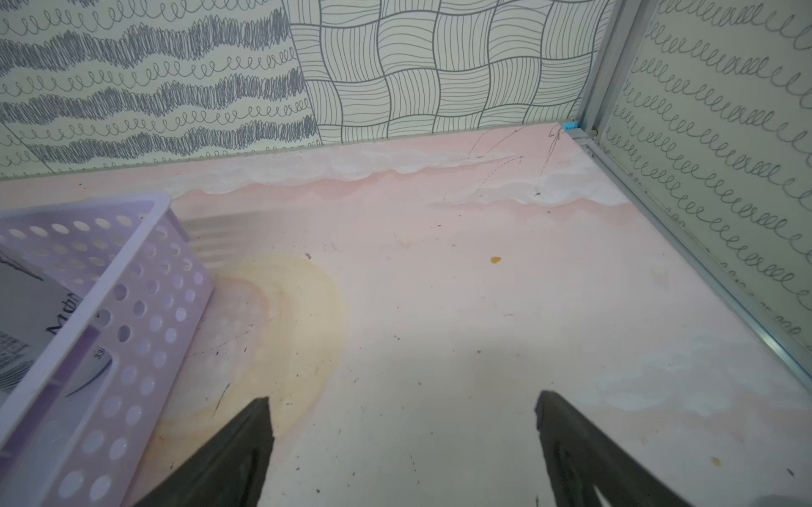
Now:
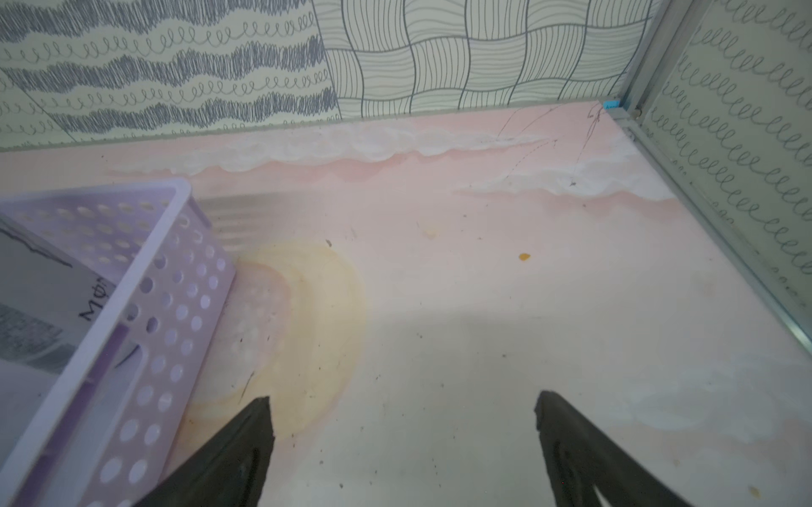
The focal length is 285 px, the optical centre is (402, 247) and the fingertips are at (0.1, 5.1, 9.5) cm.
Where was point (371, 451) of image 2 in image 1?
[350, 453]
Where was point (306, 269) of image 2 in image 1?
[285, 282]
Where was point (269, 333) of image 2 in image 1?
[246, 345]
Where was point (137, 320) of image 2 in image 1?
[108, 327]
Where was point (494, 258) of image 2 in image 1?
[467, 263]
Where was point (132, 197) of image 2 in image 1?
[109, 211]
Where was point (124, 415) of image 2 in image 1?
[88, 426]
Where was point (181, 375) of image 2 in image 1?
[152, 388]
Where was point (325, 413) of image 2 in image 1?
[303, 419]
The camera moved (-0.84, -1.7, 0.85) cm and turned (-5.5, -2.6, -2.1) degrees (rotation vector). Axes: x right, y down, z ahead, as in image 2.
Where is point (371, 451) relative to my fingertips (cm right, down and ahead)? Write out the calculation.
In image 1: (350, 453)
Lens distortion: small
Corrected for the turn = (350, 453) rotated by (5.5, 2.6, 2.1) degrees = (359, 411)
Disparity in y = 411 - 451 = -40 px
Pixels from centre = 411 - 247 = 164 px
Depth = (focal length · move down - pixels from centre · move ahead) / disparity = (285 · (-1.7) - 164 · 0.85) / (-40) = (-484.5 - 139.4) / (-40) = -623.9 / (-40) = 15.6 cm
Right of the camera ≈ -1.7 cm
Down from the camera ≈ 10.4 cm
From the fingertips = (right, down, depth) - fingertips = (-1.7, 10.4, 15.6) - (0.1, 5.1, 9.5) = (-1.8, 5.3, 6.1) cm
Between the fingers? no
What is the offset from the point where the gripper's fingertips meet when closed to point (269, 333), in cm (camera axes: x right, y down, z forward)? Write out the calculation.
In image 1: (246, 345)
Lens distortion: small
Corrected for the turn = (246, 345) rotated by (5.5, 2.6, 2.1) degrees = (263, 308)
Disparity in y = 308 - 333 = -25 px
Pixels from centre = 308 - 247 = 61 px
Depth = (focal length · move down - pixels from centre · move ahead) / disparity = (285 · (-1.7) - 61 · 0.85) / (-25) = (-484.5 - 51.85) / (-25) = -536.35 / (-25) = 21.5 cm
Right of the camera ≈ -10.0 cm
Down from the camera ≈ 6.1 cm
From the fingertips = (right, down, depth) - fingertips = (-10.0, 6.1, 21.5) - (0.1, 5.1, 9.5) = (-10.1, 1.0, 12.0) cm
Between the fingers? no
